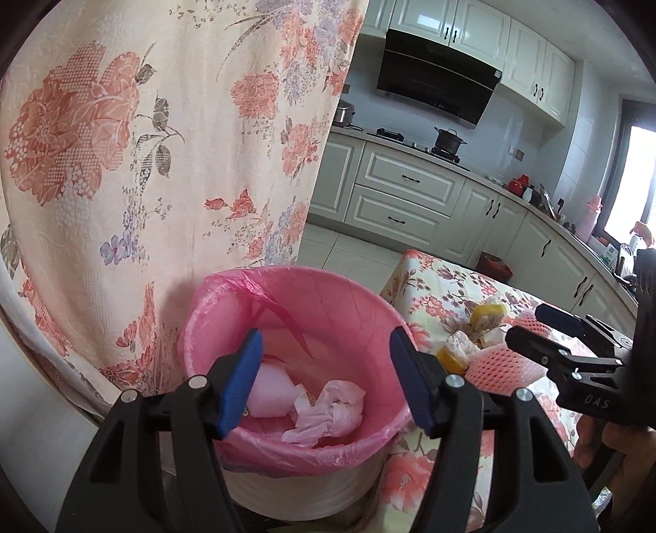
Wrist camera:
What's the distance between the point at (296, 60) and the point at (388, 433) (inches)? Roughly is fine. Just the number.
20
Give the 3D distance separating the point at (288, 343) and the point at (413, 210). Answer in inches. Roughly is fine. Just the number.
62
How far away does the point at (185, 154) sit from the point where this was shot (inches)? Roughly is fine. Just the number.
8
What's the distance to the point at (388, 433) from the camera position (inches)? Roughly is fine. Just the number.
6
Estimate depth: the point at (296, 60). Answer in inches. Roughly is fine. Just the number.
12
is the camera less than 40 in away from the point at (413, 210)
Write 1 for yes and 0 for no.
0
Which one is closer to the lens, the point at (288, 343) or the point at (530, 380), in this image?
point at (530, 380)
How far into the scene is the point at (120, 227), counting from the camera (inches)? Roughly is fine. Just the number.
5
